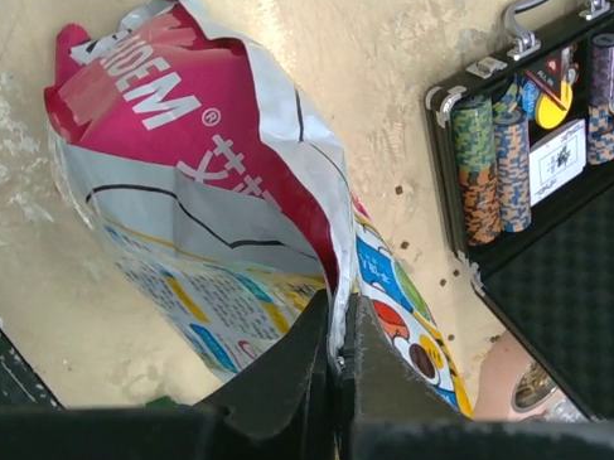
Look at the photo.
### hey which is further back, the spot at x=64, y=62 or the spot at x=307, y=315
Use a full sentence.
Measured from the camera, the farther of the spot at x=64, y=62 and the spot at x=307, y=315 is the spot at x=64, y=62.

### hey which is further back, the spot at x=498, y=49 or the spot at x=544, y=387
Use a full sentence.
Measured from the camera, the farther of the spot at x=498, y=49 and the spot at x=544, y=387 is the spot at x=544, y=387.

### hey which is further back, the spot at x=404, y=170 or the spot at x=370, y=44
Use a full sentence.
Measured from the camera, the farther of the spot at x=404, y=170 and the spot at x=370, y=44 is the spot at x=404, y=170.

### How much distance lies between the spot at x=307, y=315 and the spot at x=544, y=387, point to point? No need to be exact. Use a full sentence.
A straight line from the spot at x=307, y=315 to the spot at x=544, y=387 would be 782 mm long.

